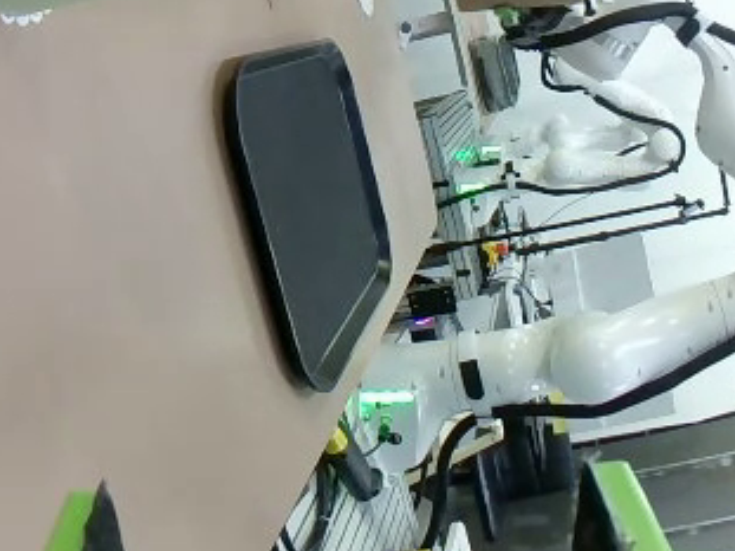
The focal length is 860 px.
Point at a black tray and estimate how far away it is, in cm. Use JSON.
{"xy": [294, 131], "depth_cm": 75.2}
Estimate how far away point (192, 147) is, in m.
0.544
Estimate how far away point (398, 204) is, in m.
1.144
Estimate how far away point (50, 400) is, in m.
0.342
